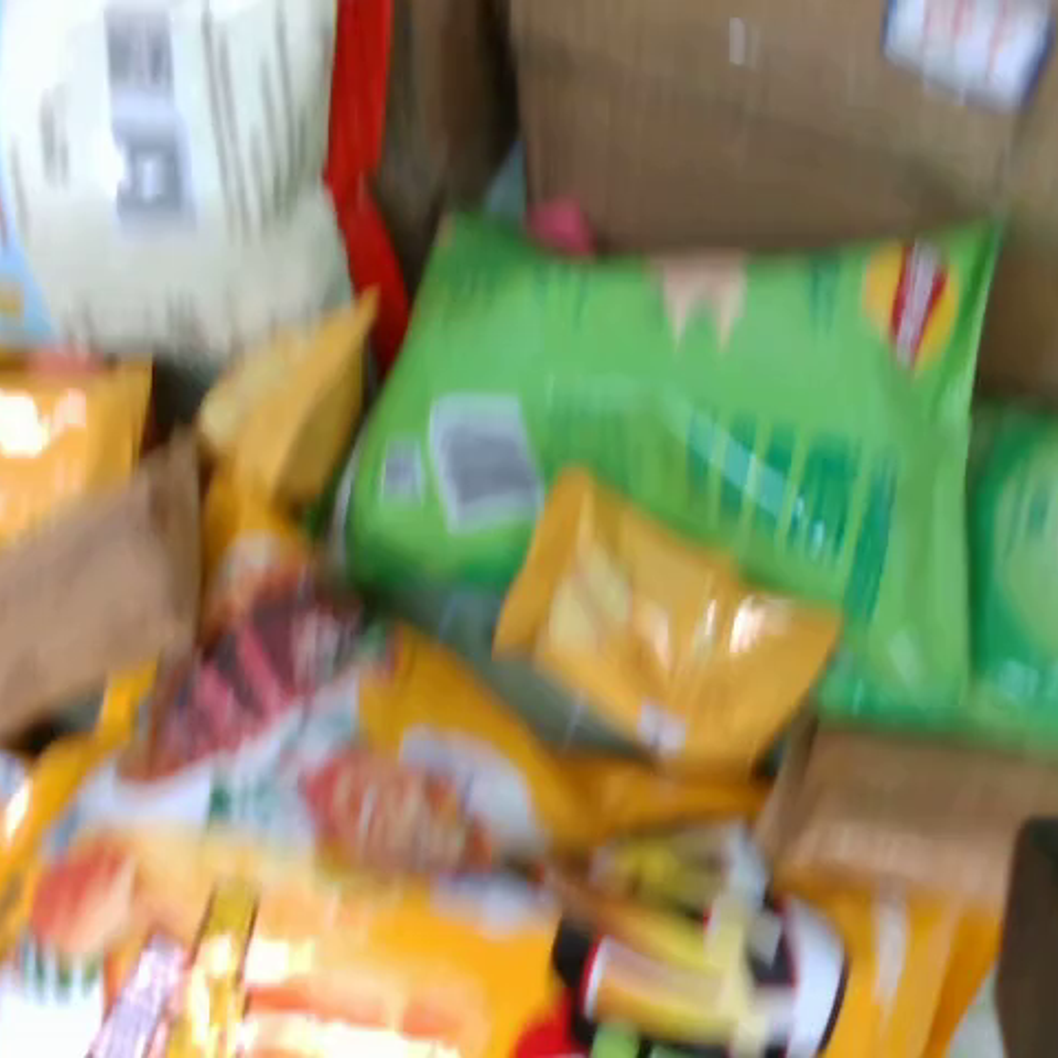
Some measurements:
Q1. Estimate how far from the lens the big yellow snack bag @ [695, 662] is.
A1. 35.2 cm

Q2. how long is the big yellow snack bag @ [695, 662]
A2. 8.6 cm

